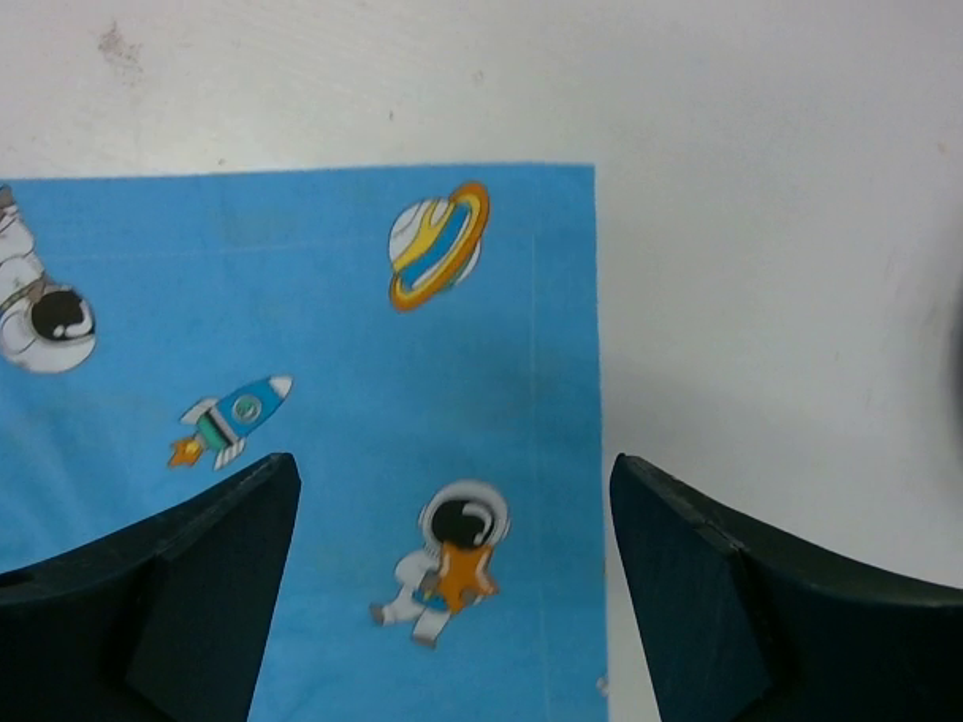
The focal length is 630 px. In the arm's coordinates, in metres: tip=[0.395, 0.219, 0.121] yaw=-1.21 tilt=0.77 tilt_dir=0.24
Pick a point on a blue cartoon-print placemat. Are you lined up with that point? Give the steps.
Blue cartoon-print placemat: pixel (387, 325)
Spot straight below the gripper: (424, 402)
Error right in the picture ≈ -0.016 m
Error up in the picture ≈ 0.033 m
Picture right, in the arm's axes = (cos(yaw), sin(yaw)) = (cos(-1.21), sin(-1.21)) = (0.353, -0.936)
Picture up, in the arm's axes = (-sin(yaw), cos(yaw)) = (0.936, 0.353)
Move = error right × picture right + error up × picture up = -0.016 × (0.353, -0.936) + 0.033 × (0.936, 0.353) = (0.025, 0.027) m
Target = tip + move = (0.395, 0.219) + (0.025, 0.027) = (0.420, 0.246) m
Distance to move = √(0.025² + 0.027²) = 0.037 m
Lined up (within 0.02 m)? 0.037 ≥ 0.02, so no
